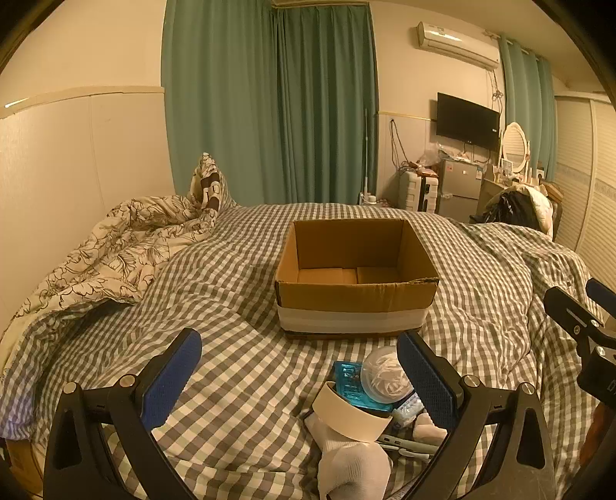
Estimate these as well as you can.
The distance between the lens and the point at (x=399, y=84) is 158.2 cm.
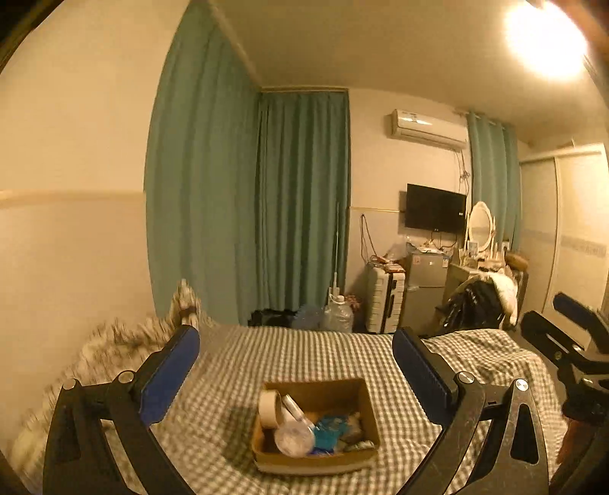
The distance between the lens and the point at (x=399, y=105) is 193.8 cm.
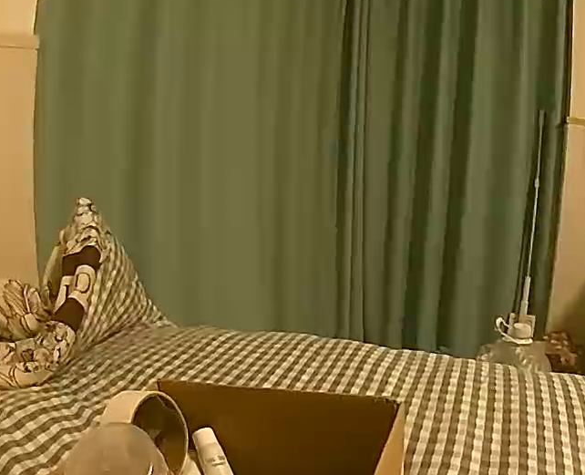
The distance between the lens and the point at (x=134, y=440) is 30.6 cm.
